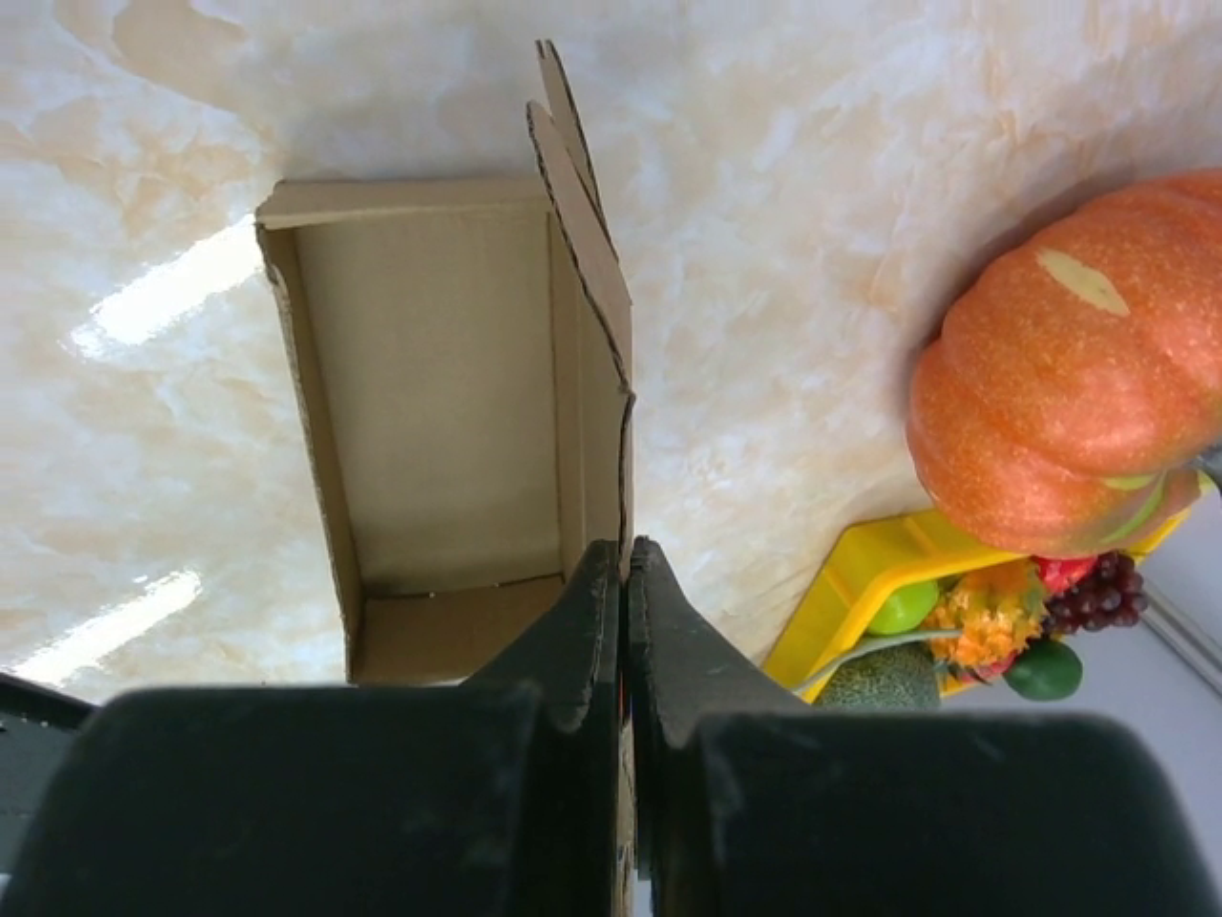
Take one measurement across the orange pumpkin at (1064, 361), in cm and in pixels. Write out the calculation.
True span ≈ 18.1 cm
Opposite edges: (1064, 218), (1064, 556)
Span in the image = 556 − 218 = 338 px
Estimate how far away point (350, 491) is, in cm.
31.0
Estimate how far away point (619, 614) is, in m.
0.105
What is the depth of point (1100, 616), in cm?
66.9
